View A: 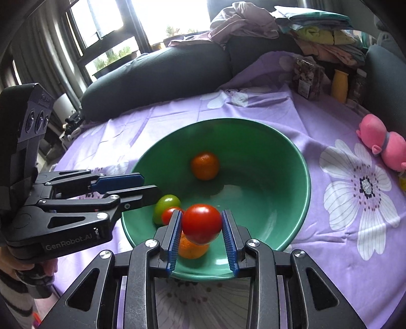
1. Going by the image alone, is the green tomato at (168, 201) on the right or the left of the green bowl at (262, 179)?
Left
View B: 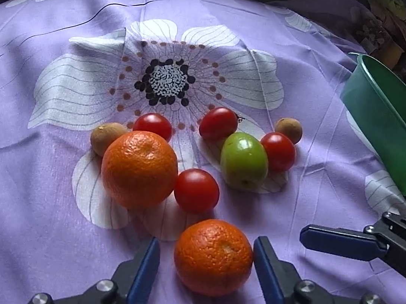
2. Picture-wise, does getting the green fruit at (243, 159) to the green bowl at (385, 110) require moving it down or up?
Up
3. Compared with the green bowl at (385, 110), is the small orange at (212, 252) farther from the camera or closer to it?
Closer
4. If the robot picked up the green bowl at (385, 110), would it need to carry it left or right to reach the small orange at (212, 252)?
Left
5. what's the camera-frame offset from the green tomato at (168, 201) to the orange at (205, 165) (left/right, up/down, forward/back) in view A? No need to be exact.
Right: 49 mm, up: 49 mm, forward: 19 mm
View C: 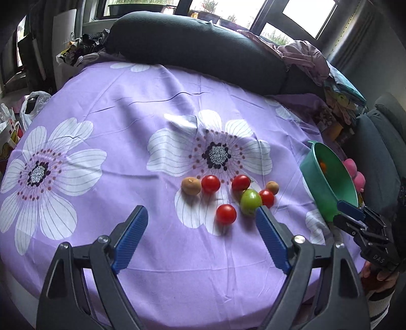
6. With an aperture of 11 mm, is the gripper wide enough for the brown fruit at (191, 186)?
No
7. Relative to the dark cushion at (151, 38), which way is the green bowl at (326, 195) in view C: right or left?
Right
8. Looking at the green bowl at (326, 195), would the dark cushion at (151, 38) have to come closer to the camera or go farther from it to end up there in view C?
Closer
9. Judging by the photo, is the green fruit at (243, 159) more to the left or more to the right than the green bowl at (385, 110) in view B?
Left
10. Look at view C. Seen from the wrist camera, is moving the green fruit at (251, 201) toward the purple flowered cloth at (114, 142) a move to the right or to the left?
Left
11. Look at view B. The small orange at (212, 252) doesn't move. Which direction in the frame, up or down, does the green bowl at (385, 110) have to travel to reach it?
Down
